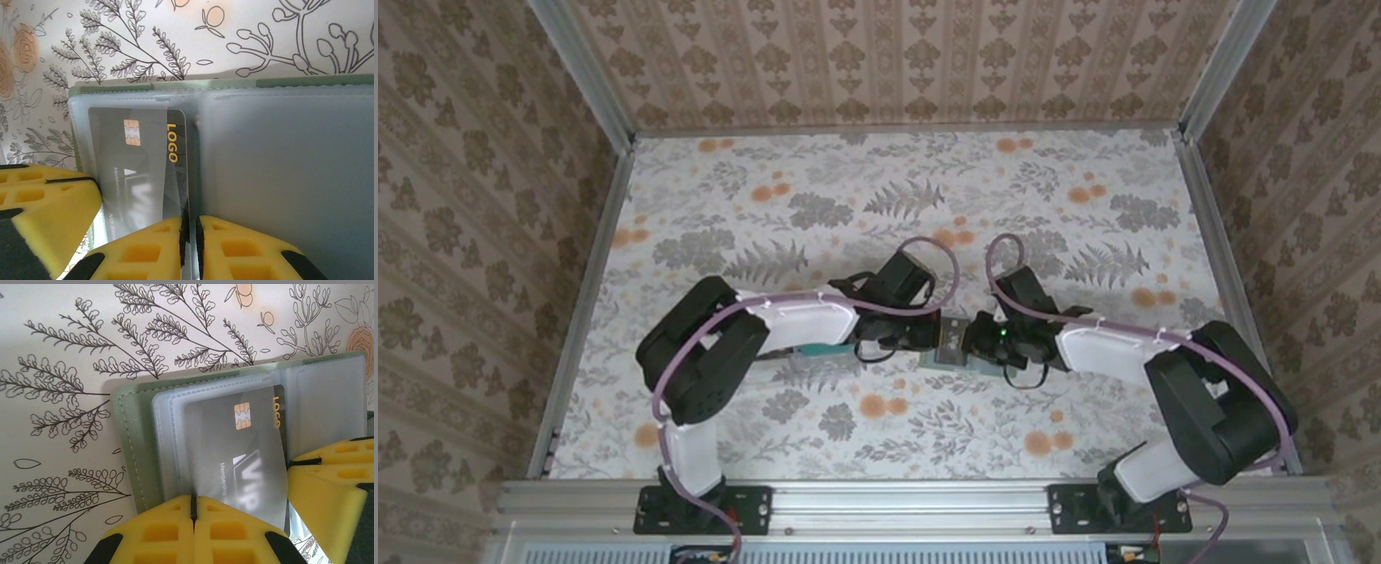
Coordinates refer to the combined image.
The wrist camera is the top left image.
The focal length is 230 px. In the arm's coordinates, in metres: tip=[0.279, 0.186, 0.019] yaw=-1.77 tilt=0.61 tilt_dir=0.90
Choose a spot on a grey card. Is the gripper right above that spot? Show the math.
Grey card: at (146, 169)
Where the gripper would land: (191, 226)
Offset right in the image ≈ -0.021 m
Offset up in the image ≈ 0.022 m
Image right, in the arm's axes = (cos(yaw), sin(yaw)) = (cos(-1.77), sin(-1.77)) = (-0.198, -0.980)
Image up, in the arm's axes = (-sin(yaw), cos(yaw)) = (0.980, -0.198)
Move = offset right · image right + offset up · image up = -0.021 · (-0.198, -0.980) + 0.022 · (0.980, -0.198) = (0.026, 0.016) m
Goal = tip + move = (0.279, 0.186) + (0.026, 0.016) = (0.305, 0.202) m
Length of the move = √(0.026² + 0.016²) = 0.031 m
Lined up (within 0.02 m)? 0.031 ≥ 0.02, so no
